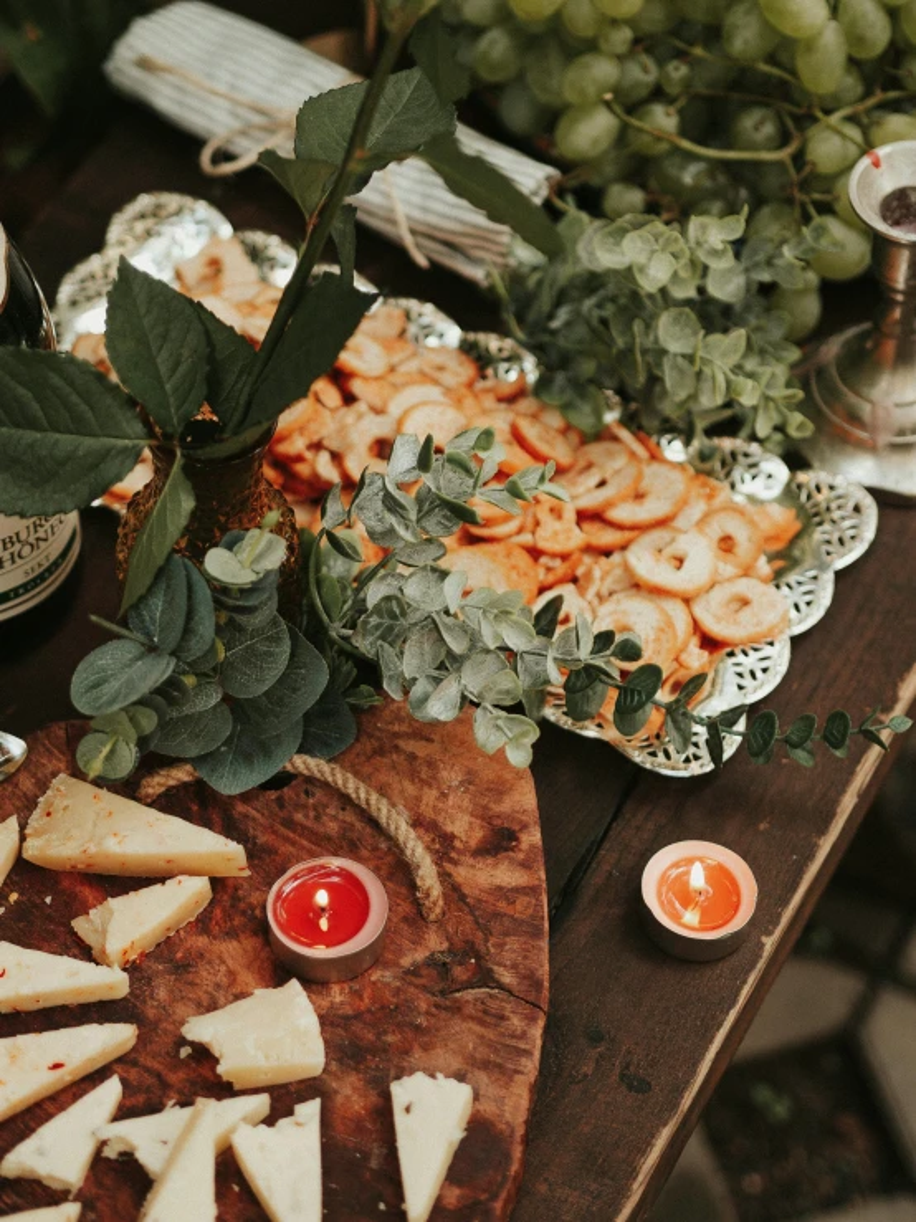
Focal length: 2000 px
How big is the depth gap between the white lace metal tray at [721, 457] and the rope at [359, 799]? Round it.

approximately 0.15 m

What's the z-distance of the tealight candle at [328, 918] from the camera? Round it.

approximately 0.63 m

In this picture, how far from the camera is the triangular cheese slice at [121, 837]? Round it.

approximately 0.64 m

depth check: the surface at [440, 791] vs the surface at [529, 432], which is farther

the surface at [529, 432]

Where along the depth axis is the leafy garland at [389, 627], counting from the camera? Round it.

approximately 0.64 m

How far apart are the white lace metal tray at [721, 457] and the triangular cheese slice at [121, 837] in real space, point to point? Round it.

approximately 0.30 m

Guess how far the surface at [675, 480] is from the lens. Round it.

approximately 0.75 m

